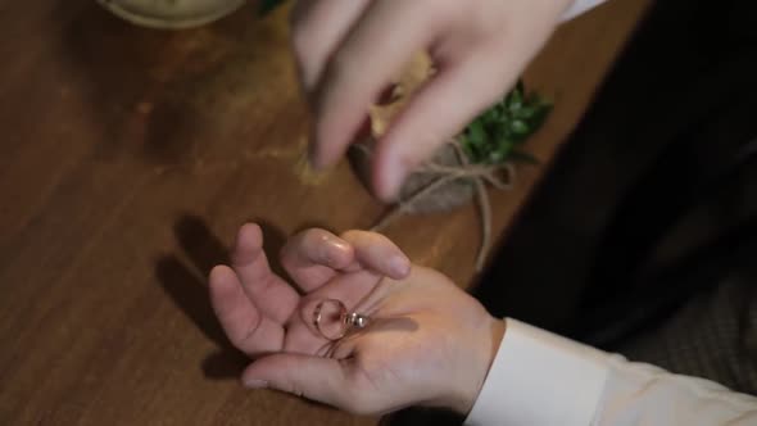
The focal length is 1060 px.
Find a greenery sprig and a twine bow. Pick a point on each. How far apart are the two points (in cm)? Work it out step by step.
Greenery sprig: at (506, 128), depth ≈ 62.9 cm
Twine bow: at (450, 176), depth ≈ 63.1 cm
Offset across the image ≈ 4.3 cm
Depth offset = 63.1 - 62.9 = 0.2 cm
Straight-line distance = √(offset across the image² + depth offset²) = √(4.3² + 0.2²) = 4.3 cm
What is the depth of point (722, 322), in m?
0.709
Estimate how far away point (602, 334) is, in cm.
74.5
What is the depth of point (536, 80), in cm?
69.6
